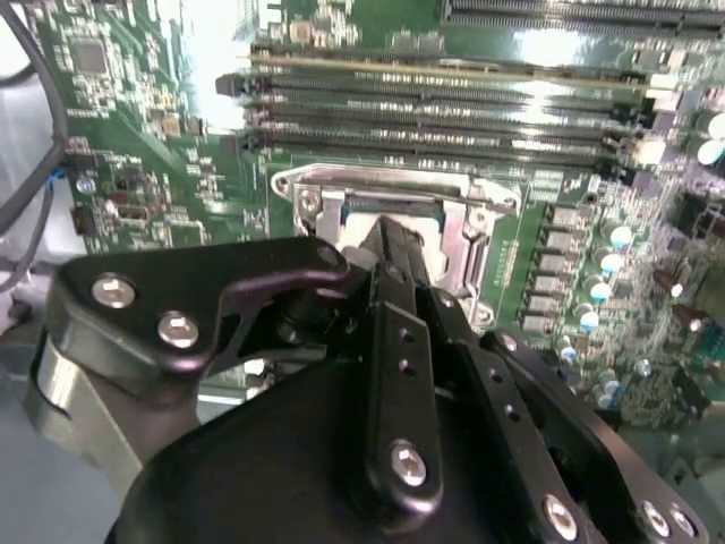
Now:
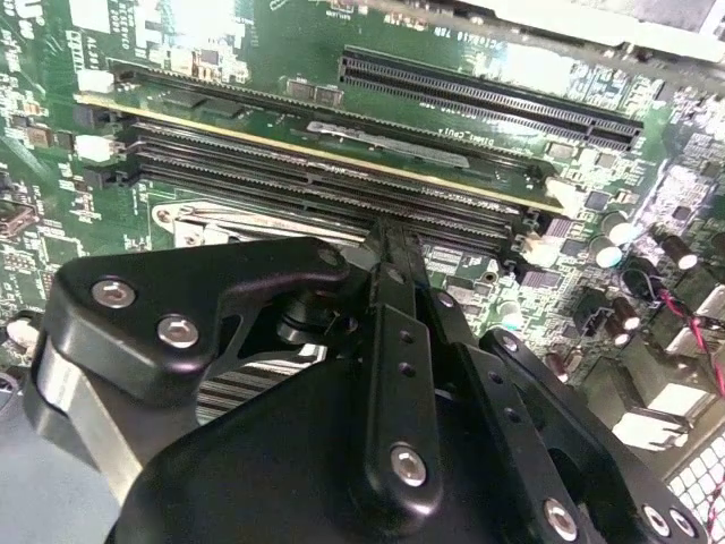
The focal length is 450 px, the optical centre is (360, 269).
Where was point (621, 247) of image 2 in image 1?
[721, 141]
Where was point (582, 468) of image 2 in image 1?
on the gripper
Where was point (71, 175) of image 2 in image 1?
[198, 158]
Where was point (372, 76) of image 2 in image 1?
[475, 10]
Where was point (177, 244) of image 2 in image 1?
[295, 210]
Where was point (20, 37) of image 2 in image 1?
[160, 37]
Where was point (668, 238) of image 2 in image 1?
out of view
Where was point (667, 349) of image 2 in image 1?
out of view
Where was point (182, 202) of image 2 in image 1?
[298, 168]
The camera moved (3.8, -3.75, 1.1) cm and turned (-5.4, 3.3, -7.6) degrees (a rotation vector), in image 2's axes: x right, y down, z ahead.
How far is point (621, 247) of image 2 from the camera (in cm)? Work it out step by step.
Match in image 1: (721, 141)
Lens distortion: small
Corrected for the turn = (721, 141) rotated by (5.4, -3.3, 7.6) degrees = (705, 148)
Shift in y = 148 − 247 = -99 px
Pixels from centre = 148 − 269 = -121 px
Depth = (focal length × move down − pixels from centre × move ahead) / shift = (450 × (-3.75) − (-121) × 1.1) / (-99) = (-1687.5 − (-133.1)) / (-99) = -1554.4 / (-99) = 15.7 cm
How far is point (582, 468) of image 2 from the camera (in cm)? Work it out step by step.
Match in image 1: it moves with the camera, so can't triangulate
Depth by eye ≈ 9.3 cm
